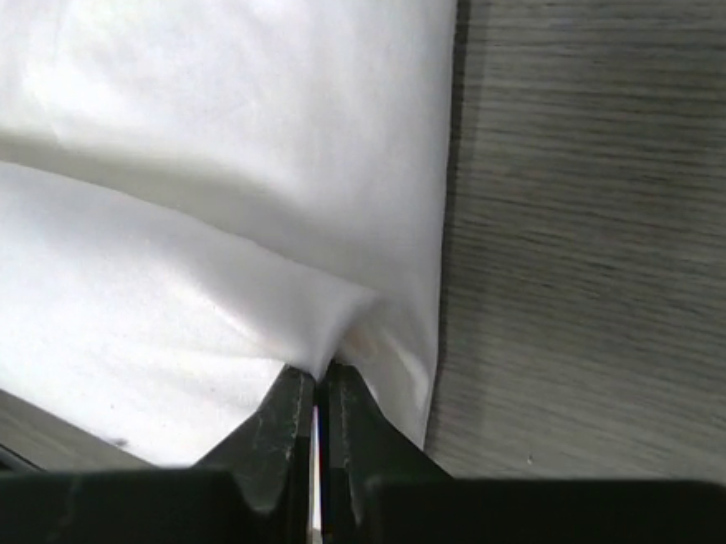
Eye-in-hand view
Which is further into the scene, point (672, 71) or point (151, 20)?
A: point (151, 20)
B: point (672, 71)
A
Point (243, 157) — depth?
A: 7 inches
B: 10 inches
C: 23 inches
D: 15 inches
A
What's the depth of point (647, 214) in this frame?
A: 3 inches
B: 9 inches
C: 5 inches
C
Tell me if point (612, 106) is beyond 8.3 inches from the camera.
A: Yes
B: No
B
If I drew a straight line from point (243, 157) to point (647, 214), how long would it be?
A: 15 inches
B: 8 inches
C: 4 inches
C
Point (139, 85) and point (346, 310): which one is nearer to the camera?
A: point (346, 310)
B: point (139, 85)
A
